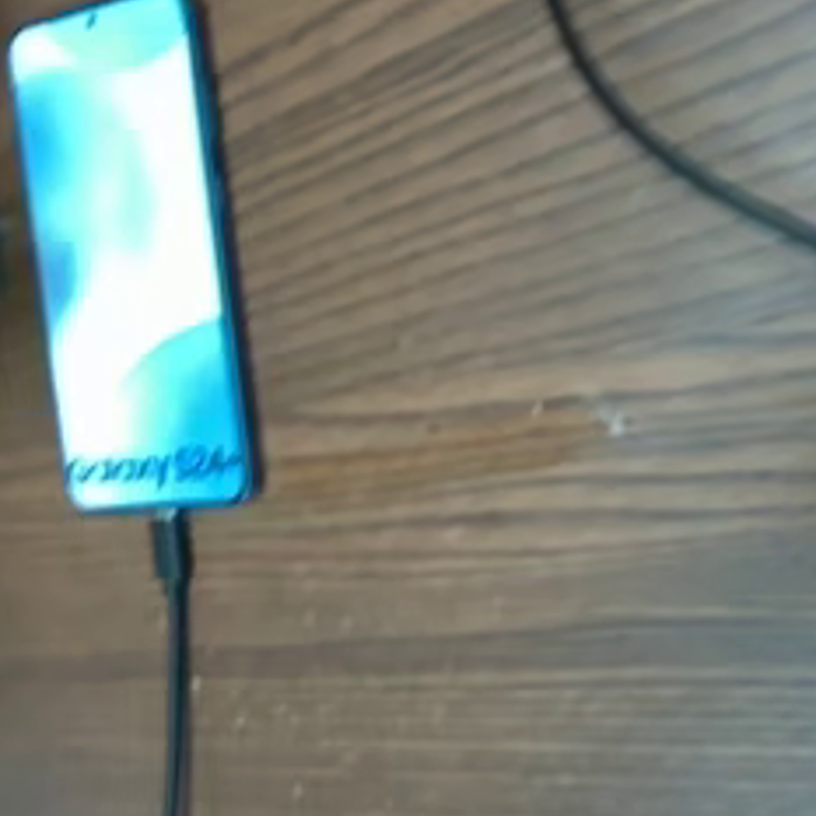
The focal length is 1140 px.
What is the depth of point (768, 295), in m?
0.283
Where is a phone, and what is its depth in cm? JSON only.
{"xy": [110, 61], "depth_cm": 34.6}
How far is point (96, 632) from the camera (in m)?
0.387
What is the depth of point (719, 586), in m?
0.297
